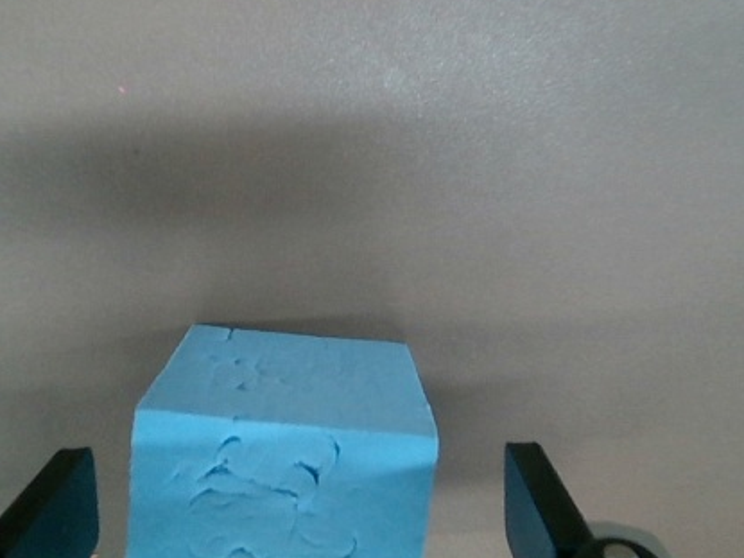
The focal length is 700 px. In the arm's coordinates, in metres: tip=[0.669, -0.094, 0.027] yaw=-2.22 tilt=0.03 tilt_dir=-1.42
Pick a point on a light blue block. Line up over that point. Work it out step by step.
Light blue block: at (284, 449)
Going straight down, the gripper lands at: (301, 458)
Offset right in the picture ≈ -0.002 m
Offset up in the picture ≈ 0.014 m
Picture right, in the arm's axes = (cos(yaw), sin(yaw)) = (cos(-2.22), sin(-2.22)) = (-0.605, -0.797)
Picture up, in the arm's axes = (-sin(yaw), cos(yaw)) = (0.797, -0.605)
Move = offset right * picture right + offset up * picture up = -0.002 * (-0.605, -0.797) + 0.014 * (0.797, -0.605) = (0.012, -0.007) m
Target = tip + move = (0.669, -0.094) + (0.012, -0.007) = (0.681, -0.101) m
Distance to move = sqrt(0.012^2 + (-0.007)^2) = 0.014 m
Lined up before moving (within 0.02 m)? 0.014 < 0.02, so yes
